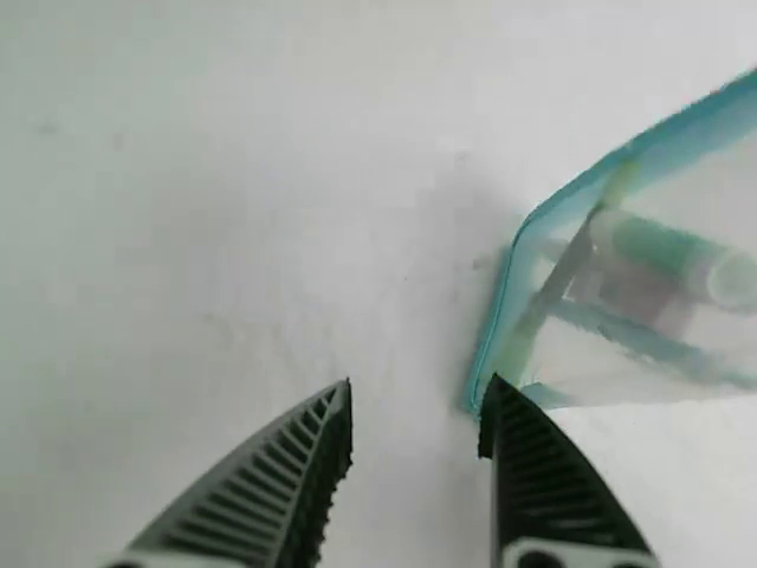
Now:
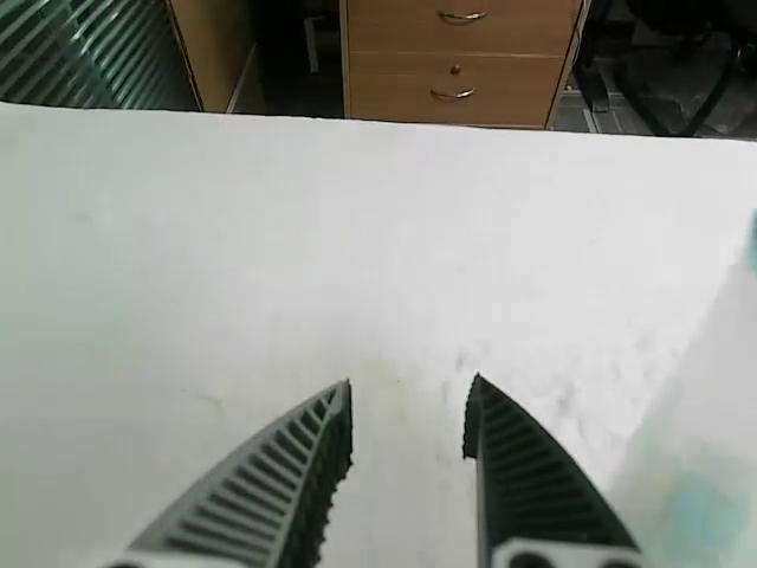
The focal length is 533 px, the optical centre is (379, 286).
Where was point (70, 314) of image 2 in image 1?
[50, 235]
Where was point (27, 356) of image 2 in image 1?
[14, 284]
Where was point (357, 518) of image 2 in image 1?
[369, 421]
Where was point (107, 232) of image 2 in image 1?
[73, 140]
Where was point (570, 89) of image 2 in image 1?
out of view
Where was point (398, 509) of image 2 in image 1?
[408, 409]
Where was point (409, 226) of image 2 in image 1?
[403, 105]
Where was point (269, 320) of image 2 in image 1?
[259, 225]
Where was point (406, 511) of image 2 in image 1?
[416, 411]
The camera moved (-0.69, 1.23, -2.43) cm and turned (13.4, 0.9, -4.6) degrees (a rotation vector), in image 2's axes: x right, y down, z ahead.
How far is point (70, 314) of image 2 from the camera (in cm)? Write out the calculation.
Match in image 1: (50, 235)
Lens distortion: small
With the camera's turn undone = (50, 235) rotated by (-13.4, -0.9, 4.6) degrees = (39, 333)
Disparity in x = 39 - 70 = -31 px
Pixels from centre = 39 - 379 = -340 px
Depth = (focal length * move right - pixels from centre * move ahead) / disparity = (533 * (-0.69) - (-340) * (-2.43)) / (-31) = (-367.77 - 826.2) / (-31) = -1193.97 / (-31) = 38.5 cm
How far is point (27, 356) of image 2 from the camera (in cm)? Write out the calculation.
Match in image 1: (14, 284)
Lens distortion: small
With the camera's turn undone = (14, 284) rotated by (-13.4, -0.9, 4.6) degrees = (-10, 380)
Disparity in x = -10 - 27 = -37 px
Pixels from centre = -10 - 379 = -389 px
Depth = (focal length * move right - pixels from centre * move ahead) / disparity = (533 * (-0.69) - (-389) * (-2.43)) / (-37) = (-367.77 - 945.27) / (-37) = -1313.04 / (-37) = 35.5 cm
